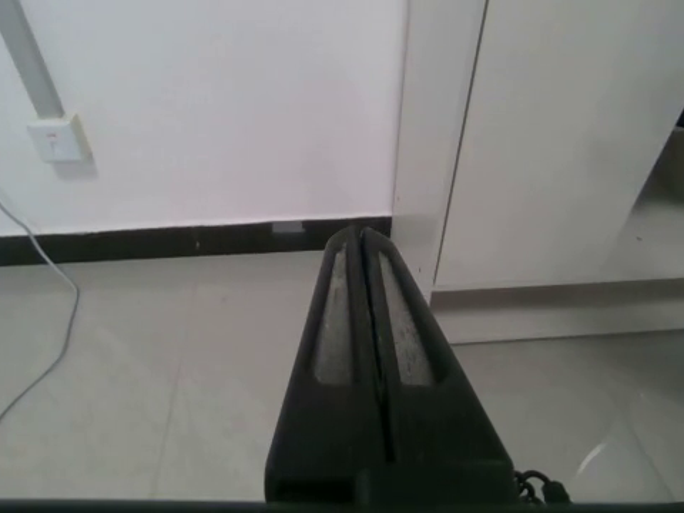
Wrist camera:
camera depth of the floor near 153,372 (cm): 64.5
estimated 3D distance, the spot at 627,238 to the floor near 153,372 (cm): 70.3
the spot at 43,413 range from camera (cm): 59.4
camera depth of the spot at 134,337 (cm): 68.6
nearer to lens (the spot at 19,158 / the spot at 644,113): spot at 644,113
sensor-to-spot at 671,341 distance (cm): 72.6
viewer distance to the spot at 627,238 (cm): 68.7
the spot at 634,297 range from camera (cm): 75.4
